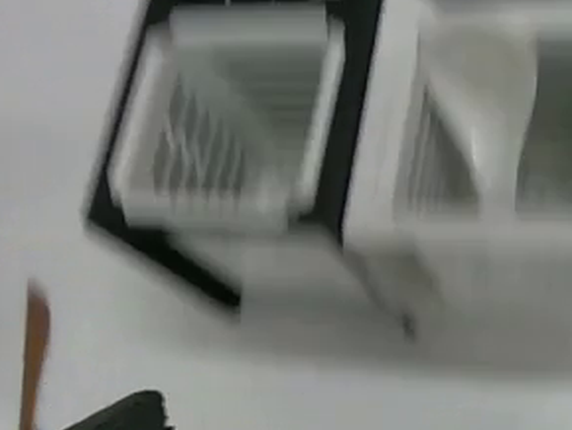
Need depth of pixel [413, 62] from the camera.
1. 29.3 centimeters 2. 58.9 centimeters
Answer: 1
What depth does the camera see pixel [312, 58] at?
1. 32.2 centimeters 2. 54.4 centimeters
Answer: 1
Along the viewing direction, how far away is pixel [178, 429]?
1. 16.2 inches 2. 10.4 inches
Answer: 1
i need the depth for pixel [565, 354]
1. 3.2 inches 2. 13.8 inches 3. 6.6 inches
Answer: 2
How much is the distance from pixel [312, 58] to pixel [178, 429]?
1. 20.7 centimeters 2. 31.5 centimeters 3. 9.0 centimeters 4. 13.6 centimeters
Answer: 1
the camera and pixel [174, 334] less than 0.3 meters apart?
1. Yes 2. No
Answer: 2
